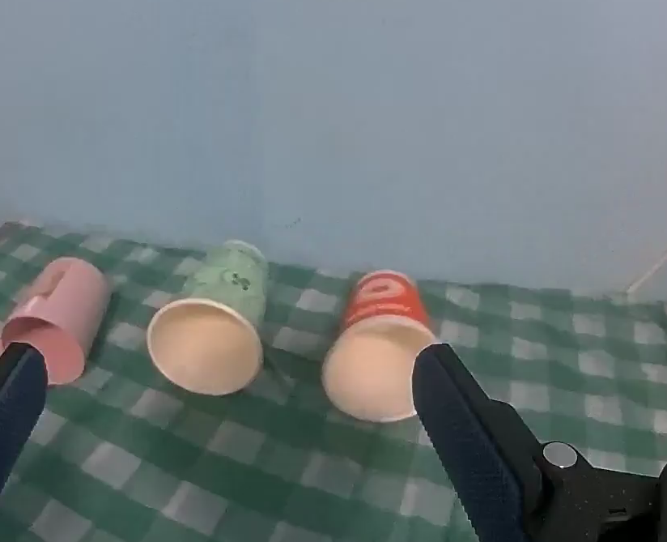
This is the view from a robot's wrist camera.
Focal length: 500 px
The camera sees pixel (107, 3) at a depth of 40.9 cm.
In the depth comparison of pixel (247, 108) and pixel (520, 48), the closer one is pixel (520, 48).
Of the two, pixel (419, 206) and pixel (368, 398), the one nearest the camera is pixel (368, 398).
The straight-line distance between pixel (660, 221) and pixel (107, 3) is 60.5 cm.
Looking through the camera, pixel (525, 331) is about 44.6 cm away.
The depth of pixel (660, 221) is 43.7 cm.
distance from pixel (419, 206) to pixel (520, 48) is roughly 17.8 cm
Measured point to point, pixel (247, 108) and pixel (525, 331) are 33.7 cm apart.
